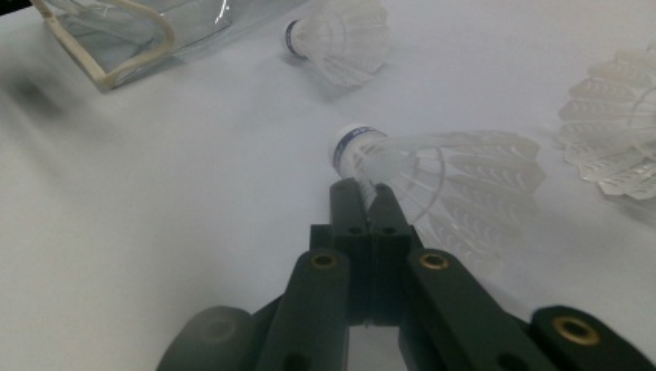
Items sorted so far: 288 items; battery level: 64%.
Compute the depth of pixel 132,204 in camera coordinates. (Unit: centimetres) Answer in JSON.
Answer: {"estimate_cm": 18.5}
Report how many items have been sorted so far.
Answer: 288 items
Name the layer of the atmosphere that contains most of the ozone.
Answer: The stratosphere
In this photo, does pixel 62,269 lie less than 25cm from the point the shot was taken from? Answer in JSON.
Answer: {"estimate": true}
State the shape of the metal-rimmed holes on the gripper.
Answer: They are round.
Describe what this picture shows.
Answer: A dark gripper reaches towards one of three white shuttlecocks on a white surface, with a clear plastic item with beige trim at the top left.
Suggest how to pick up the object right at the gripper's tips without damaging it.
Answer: Grip it gently by its solid rounded base so the thin skirt isn't crushed.
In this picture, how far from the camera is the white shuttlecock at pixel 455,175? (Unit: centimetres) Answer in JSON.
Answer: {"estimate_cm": 12.9}
